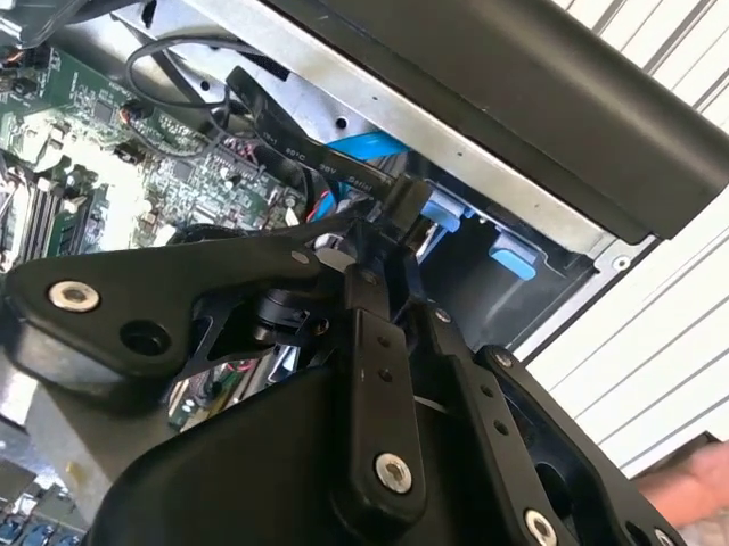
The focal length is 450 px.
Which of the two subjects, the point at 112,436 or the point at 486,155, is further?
the point at 486,155

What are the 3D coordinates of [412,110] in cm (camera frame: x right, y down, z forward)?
(1.4, -4.4, 12.3)

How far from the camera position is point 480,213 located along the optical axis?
15.1 centimetres

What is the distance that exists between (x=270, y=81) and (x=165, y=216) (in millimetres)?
168

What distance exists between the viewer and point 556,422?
10.1 cm

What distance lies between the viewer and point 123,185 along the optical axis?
310 mm

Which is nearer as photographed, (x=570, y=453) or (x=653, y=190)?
(x=570, y=453)

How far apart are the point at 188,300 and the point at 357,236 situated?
0.08m

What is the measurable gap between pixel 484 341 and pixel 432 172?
82mm

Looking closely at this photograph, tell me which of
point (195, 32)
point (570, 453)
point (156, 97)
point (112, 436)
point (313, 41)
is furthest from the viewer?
point (156, 97)

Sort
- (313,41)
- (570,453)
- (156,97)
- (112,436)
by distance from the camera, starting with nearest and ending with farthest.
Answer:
(112,436)
(570,453)
(313,41)
(156,97)

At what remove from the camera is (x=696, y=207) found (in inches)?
4.97

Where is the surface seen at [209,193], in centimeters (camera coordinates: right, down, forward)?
(-10.4, -5.2, 30.5)

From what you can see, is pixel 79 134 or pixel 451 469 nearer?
pixel 451 469

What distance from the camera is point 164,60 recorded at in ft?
0.90

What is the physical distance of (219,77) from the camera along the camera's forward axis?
191 mm

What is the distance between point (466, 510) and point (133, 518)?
5.0cm

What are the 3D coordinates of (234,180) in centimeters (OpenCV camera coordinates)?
(-8.5, -6.0, 29.7)

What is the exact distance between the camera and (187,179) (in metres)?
0.30

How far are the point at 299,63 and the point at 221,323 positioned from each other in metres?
0.07

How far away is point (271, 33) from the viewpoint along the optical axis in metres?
0.12

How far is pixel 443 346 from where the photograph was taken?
0.11m

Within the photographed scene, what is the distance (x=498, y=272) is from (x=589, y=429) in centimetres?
27.0
